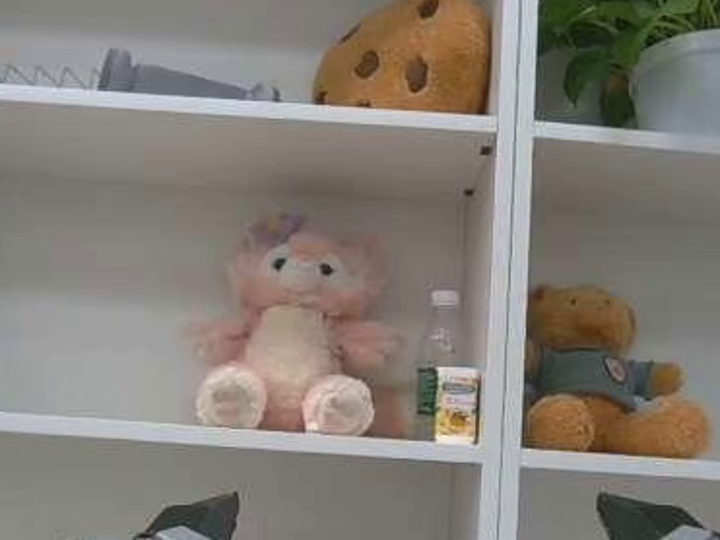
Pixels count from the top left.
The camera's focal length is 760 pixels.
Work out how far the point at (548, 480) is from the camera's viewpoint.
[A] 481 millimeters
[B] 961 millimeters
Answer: [B] 961 millimeters
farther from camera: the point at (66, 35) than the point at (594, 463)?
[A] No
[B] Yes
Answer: [B] Yes
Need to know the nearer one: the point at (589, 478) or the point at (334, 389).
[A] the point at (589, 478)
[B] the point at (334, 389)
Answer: [B] the point at (334, 389)
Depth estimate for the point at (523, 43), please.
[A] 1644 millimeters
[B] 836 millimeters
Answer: [B] 836 millimeters
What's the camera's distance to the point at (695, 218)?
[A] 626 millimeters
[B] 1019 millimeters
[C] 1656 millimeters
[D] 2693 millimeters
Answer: [B] 1019 millimeters
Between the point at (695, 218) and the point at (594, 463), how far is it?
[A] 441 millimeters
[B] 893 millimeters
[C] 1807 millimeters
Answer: [A] 441 millimeters
